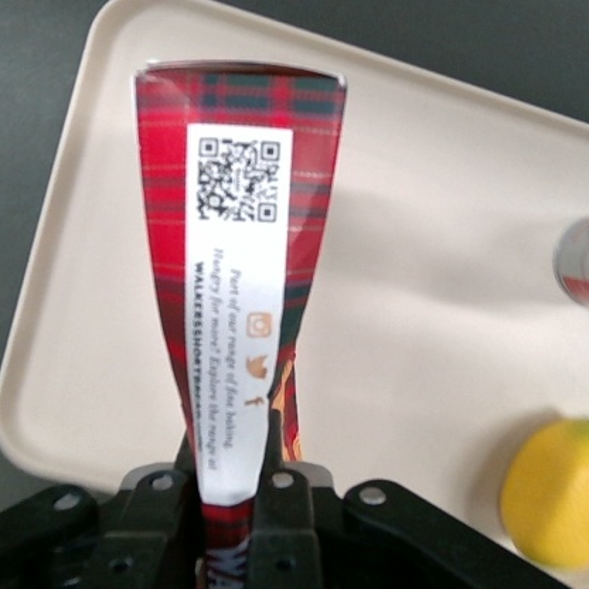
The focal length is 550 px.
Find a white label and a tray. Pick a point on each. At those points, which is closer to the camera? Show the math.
White label: pixel (237, 164), depth ≈ 10.1 cm
Tray: pixel (442, 341), depth ≈ 31.7 cm
Compare the depths: 10.1 < 31.7
Answer: white label
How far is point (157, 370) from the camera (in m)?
0.307
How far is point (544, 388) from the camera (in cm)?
32.5
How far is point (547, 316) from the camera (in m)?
0.321
